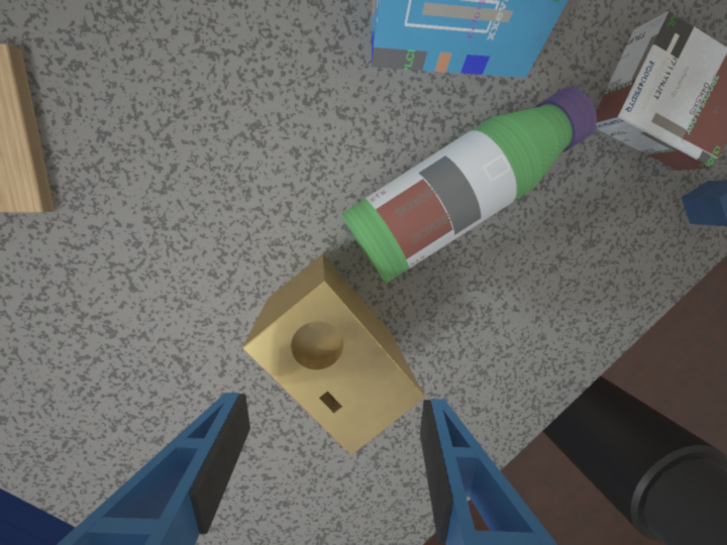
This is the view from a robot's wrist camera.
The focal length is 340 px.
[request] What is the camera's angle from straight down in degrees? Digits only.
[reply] 14
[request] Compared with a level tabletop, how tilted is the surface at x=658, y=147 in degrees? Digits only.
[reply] 90
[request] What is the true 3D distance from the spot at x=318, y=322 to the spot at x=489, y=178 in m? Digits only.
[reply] 0.106
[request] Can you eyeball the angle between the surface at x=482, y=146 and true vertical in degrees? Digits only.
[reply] 50
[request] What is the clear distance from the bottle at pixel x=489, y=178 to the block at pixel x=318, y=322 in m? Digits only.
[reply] 0.018
